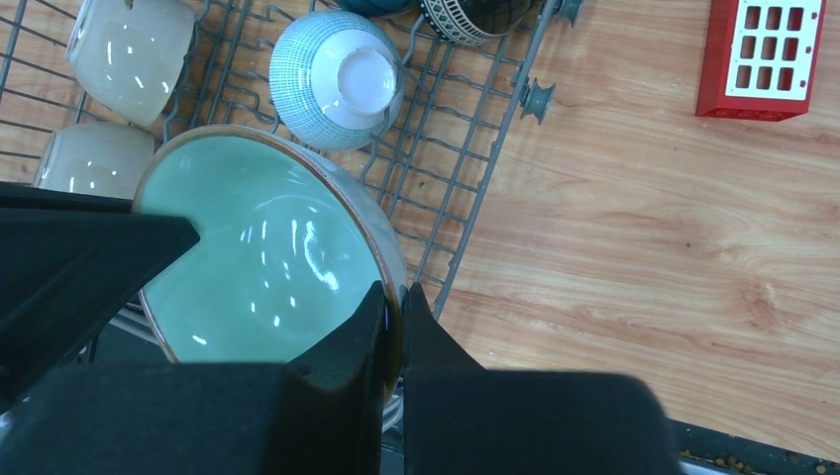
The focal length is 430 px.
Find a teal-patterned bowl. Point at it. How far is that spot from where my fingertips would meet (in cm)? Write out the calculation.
Where the fingertips would meet: pixel (399, 291), depth ≈ 14.9 cm
Teal-patterned bowl: pixel (334, 71), depth ≈ 30.0 cm
Forward = object depth - fingertip depth = 30.0 - 14.9 = 15.1 cm
Right of the fingertips ≈ -5.2 cm
Down from the fingertips ≈ -13.5 cm
Distance = √(forward² + right² + down²) = √(15.1² + (-5.2)² + (-13.5)²) = 20.9 cm
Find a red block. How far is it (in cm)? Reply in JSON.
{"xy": [762, 35], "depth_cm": 31.4}
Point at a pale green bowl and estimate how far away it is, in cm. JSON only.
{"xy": [266, 286], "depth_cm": 18.5}
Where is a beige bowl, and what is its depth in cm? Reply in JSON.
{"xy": [97, 153], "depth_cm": 34.3}
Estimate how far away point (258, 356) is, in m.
0.180
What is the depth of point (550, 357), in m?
0.380
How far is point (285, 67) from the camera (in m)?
0.309
